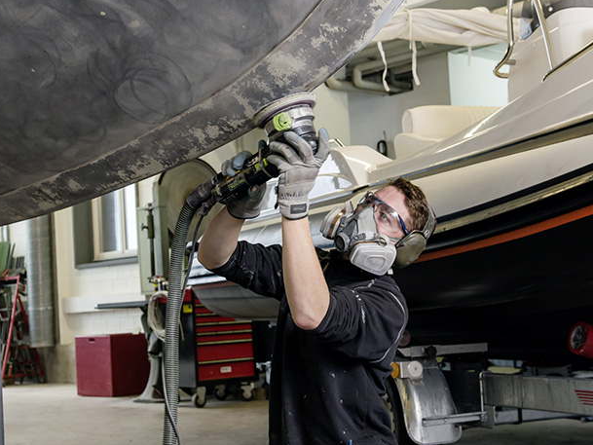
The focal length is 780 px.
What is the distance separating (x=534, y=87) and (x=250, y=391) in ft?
15.8

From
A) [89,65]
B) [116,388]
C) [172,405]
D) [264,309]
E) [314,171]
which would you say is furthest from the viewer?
[116,388]

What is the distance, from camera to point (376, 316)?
5.24ft

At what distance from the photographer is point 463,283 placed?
11.1 ft

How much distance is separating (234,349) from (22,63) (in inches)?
244

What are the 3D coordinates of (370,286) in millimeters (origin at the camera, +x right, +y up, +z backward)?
(157, -138, -1699)

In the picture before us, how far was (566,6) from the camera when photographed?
341 centimetres

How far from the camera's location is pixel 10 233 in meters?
11.9

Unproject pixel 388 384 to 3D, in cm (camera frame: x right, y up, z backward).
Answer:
(41, -72, -356)

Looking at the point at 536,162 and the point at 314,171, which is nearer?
the point at 314,171

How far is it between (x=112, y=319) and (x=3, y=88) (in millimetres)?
9531

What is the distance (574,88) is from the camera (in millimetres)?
2934

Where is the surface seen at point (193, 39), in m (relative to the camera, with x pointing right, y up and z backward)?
(-0.14, 0.26, -1.09)

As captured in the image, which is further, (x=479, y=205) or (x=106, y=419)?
(x=106, y=419)

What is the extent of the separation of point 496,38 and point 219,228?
4897 mm

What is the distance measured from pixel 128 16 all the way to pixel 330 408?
0.93m

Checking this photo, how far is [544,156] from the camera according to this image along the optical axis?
294cm

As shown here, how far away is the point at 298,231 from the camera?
147 cm

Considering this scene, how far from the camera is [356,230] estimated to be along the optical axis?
5.51 ft

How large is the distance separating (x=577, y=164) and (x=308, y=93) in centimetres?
185

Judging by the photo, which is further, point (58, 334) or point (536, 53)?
point (58, 334)

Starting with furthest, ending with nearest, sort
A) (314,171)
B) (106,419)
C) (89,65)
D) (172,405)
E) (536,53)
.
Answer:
(106,419), (536,53), (172,405), (314,171), (89,65)

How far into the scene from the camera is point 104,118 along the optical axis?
1202 mm
